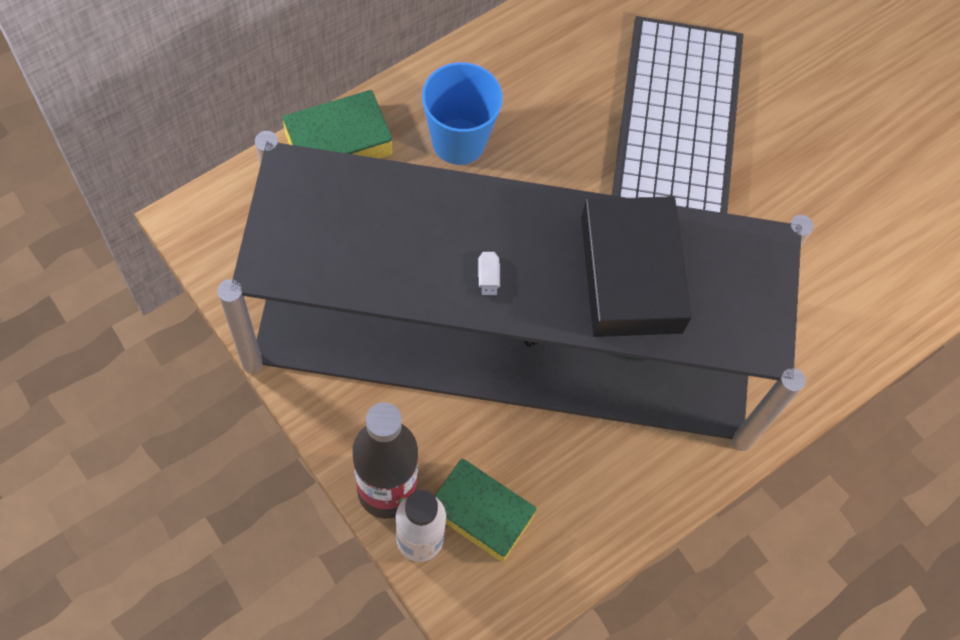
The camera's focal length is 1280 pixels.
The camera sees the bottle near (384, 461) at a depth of 1.1m.
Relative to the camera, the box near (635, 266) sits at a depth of 1.1m.
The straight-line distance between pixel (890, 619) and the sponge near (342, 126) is 1.2m.
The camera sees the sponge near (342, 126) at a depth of 1.4m.
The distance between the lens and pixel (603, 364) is 1.3m.
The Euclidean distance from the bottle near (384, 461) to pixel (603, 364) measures 0.3m.
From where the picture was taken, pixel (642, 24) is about 1.5m away.
